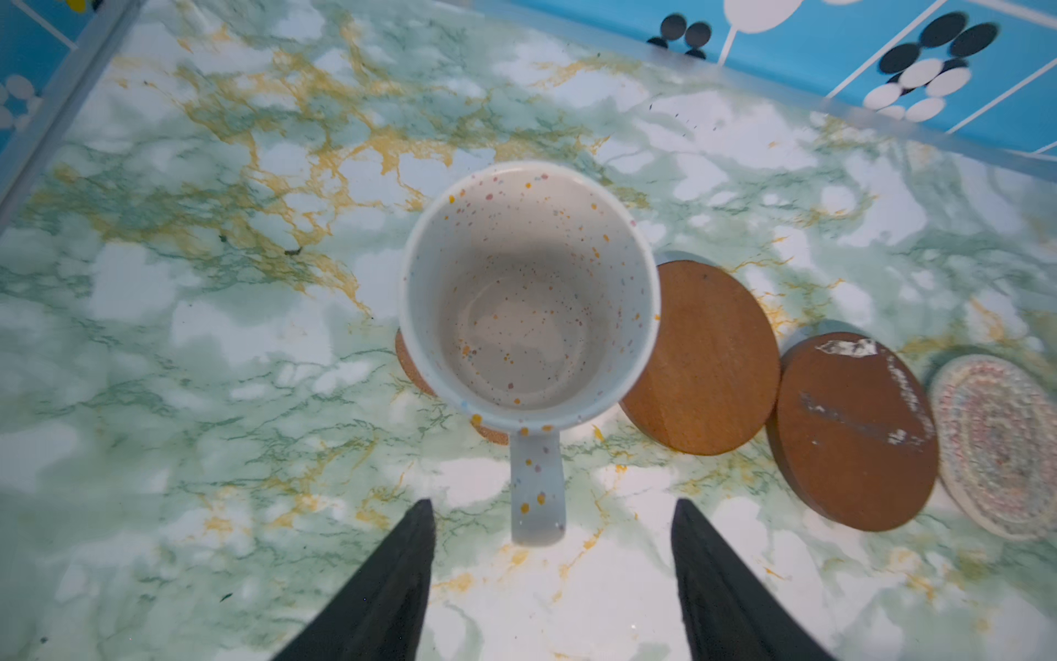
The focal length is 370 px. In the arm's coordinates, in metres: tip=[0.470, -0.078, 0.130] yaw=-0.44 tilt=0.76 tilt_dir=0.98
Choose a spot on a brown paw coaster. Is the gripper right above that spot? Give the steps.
Brown paw coaster: at (853, 428)
Going straight down, the gripper lands at: (537, 502)
Gap right in the image ≈ 0.202 m
Gap up in the image ≈ 0.018 m
Image right, in the arm's axes = (cos(yaw), sin(yaw)) = (cos(-0.44), sin(-0.44)) = (0.905, -0.426)
Image up, in the arm's axes = (-sin(yaw), cos(yaw)) = (0.426, 0.905)
Move = gap right · image right + gap up · image up = 0.202 · (0.905, -0.426) + 0.018 · (0.426, 0.905) = (0.190, -0.070) m
Target = tip + move = (0.470, -0.078) + (0.190, -0.070) = (0.660, -0.148) m
Distance to move = √(0.190² + (-0.070)²) = 0.202 m
Lined up (within 0.02 m)? 0.202 ≥ 0.02, so no
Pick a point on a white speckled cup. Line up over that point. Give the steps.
White speckled cup: at (559, 366)
Going straight down, the gripper lands at: (537, 502)
Gap right in the image ≈ 0.022 m
Gap up in the image ≈ 0.052 m
Image right, in the arm's axes = (cos(yaw), sin(yaw)) = (cos(-0.44), sin(-0.44)) = (0.905, -0.426)
Image up, in the arm's axes = (-sin(yaw), cos(yaw)) = (0.426, 0.905)
Move = gap right · image right + gap up · image up = 0.022 · (0.905, -0.426) + 0.052 · (0.426, 0.905) = (0.042, 0.038) m
Target = tip + move = (0.470, -0.078) + (0.042, 0.038) = (0.512, -0.040) m
Distance to move = √(0.042² + 0.038²) = 0.057 m
Lined up to begin with (within 0.02 m)? 0.057 ≥ 0.02, so no
